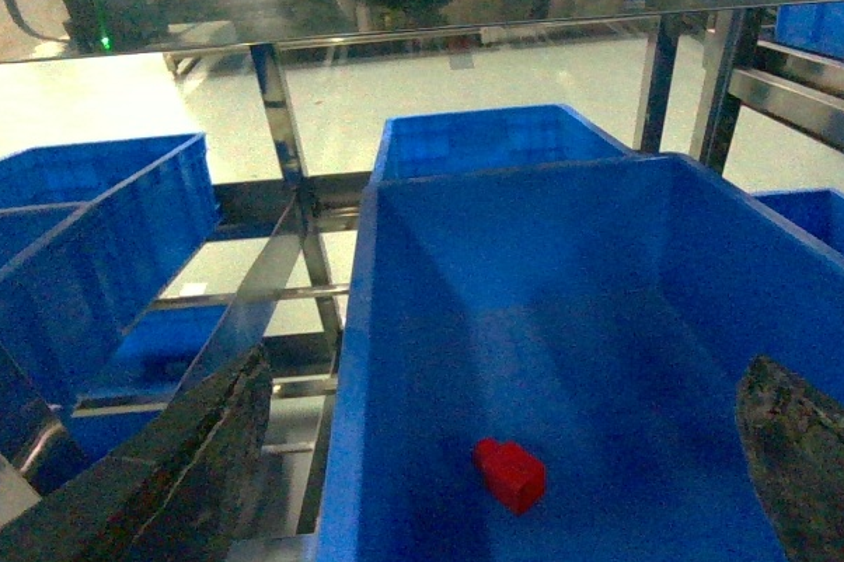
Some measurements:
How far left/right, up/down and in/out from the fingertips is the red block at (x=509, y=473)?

Right 33 millimetres, then down 286 millimetres, then forward 194 millimetres.

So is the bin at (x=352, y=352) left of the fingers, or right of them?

Left.

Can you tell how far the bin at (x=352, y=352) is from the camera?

341 millimetres.

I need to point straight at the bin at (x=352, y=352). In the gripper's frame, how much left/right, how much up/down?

Left 70 millimetres, then down 160 millimetres.

